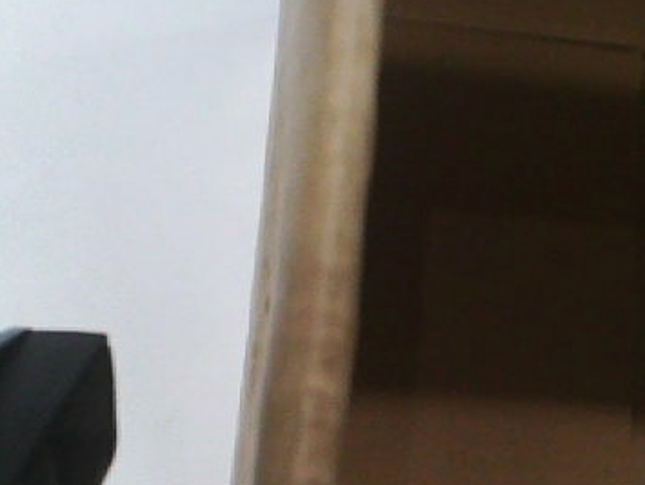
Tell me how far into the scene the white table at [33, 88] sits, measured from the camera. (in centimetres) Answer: The depth is 35.0 cm.
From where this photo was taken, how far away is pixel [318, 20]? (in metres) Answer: Depth: 0.091 m.
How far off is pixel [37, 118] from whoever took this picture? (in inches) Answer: That's 13.7 in.
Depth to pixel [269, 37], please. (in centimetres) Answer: Pixel [269, 37] sits about 36.8 cm away.
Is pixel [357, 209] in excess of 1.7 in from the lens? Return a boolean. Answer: true
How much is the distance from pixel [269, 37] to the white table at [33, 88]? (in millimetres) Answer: Estimated: 94 mm.
